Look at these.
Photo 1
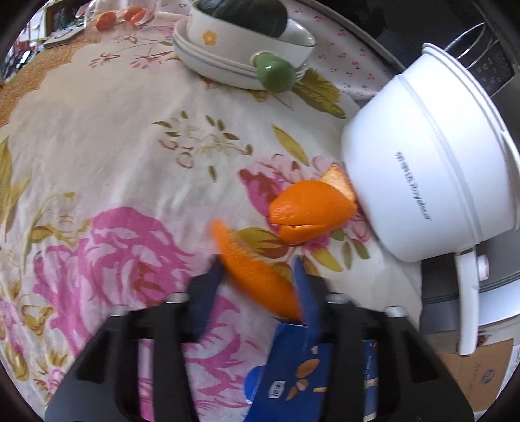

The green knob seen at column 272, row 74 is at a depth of 124 mm.
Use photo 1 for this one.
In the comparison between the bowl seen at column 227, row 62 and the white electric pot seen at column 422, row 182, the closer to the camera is the white electric pot.
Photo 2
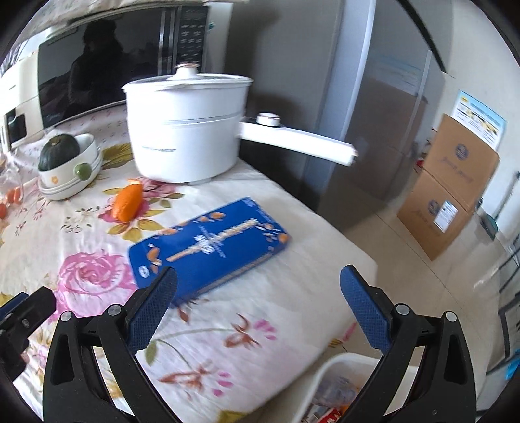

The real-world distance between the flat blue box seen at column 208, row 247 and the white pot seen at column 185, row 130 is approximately 171 mm.
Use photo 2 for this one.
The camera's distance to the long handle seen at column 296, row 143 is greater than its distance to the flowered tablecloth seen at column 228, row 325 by 146 mm.
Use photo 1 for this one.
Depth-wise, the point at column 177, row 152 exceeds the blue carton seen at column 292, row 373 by 49 mm.
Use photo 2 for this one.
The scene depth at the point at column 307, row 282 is 221 mm.
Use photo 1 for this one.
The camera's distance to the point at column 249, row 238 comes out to 139 mm.
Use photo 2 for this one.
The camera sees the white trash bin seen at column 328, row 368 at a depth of 184 mm.
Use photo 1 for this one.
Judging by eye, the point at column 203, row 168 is 143 mm from the camera.
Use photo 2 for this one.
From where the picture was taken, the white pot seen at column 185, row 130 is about 258 mm away.
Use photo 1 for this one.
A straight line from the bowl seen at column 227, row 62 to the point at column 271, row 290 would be 189 mm long.
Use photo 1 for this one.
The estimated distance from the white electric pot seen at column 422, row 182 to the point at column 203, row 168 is 176 mm.
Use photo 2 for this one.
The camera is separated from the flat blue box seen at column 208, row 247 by 211 mm.
